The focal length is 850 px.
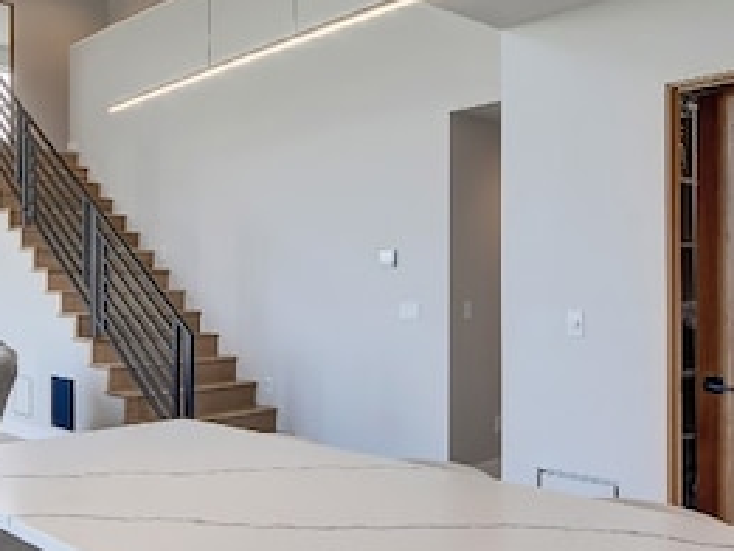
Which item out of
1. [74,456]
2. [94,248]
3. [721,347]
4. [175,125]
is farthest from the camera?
[175,125]

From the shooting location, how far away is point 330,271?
6.13 metres

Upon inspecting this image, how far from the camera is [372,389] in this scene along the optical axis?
5863 millimetres

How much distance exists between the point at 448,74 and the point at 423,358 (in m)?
1.78

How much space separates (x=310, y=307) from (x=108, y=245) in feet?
5.35

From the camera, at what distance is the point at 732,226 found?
3722 mm

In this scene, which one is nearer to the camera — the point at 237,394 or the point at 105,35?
the point at 237,394

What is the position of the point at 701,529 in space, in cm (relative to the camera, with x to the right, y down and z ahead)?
(56, 45, 161)

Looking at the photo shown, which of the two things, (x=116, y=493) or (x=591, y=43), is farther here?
(x=591, y=43)

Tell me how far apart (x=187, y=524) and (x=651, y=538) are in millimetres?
769

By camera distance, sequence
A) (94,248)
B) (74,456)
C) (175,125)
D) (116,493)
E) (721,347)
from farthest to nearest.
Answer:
(175,125)
(94,248)
(721,347)
(74,456)
(116,493)

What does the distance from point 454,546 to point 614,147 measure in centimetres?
279

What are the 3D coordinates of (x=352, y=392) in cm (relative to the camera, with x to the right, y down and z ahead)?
(-13, 82, 598)

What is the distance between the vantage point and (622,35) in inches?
151

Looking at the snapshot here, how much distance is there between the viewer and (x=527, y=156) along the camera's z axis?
4138 millimetres

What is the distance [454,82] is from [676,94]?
1973 millimetres

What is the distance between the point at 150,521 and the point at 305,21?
541 centimetres

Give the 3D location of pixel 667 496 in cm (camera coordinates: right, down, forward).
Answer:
(115, 89, 363)

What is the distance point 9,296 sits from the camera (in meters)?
6.82

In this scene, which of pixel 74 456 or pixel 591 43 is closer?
pixel 74 456

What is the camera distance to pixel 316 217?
6.23 m

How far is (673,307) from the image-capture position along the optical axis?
3677mm

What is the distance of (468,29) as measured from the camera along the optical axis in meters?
5.44
